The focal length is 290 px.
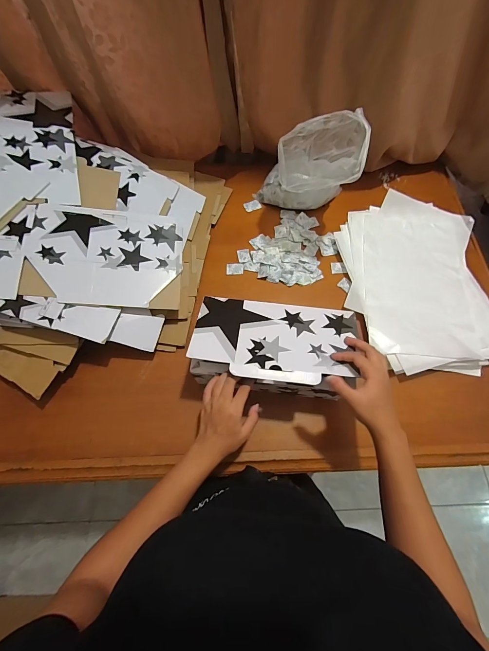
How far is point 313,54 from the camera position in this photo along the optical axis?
0.560 meters

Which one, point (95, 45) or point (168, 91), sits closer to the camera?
point (95, 45)

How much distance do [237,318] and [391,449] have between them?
0.299 meters

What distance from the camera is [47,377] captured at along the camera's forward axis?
54.4 centimetres

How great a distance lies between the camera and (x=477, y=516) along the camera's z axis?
1.153m

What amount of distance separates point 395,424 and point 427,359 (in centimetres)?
24.0

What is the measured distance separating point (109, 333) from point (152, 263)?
0.160 m

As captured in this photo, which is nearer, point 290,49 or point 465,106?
point 290,49

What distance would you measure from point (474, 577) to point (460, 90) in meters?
1.581

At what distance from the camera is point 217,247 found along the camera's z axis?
0.698 m

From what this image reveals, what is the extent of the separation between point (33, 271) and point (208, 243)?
0.357 metres

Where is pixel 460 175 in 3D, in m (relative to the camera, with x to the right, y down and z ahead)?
(0.609, -0.422, 0.816)

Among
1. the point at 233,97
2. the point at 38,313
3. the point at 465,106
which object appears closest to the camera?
the point at 38,313

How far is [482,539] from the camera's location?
1125mm

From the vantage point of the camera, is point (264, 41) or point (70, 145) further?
point (70, 145)

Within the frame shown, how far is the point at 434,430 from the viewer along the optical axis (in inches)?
22.44

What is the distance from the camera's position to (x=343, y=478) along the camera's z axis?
3.811ft

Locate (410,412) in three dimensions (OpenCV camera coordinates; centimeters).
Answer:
(33.1, 17.3, 57.6)

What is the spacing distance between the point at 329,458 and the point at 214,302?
1.172ft

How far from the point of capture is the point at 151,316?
581 millimetres

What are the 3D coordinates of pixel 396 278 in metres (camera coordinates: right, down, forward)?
(0.342, -0.106, 0.652)

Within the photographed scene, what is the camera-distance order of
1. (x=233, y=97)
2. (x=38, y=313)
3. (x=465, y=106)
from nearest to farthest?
(x=38, y=313)
(x=233, y=97)
(x=465, y=106)

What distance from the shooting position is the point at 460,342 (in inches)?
22.85
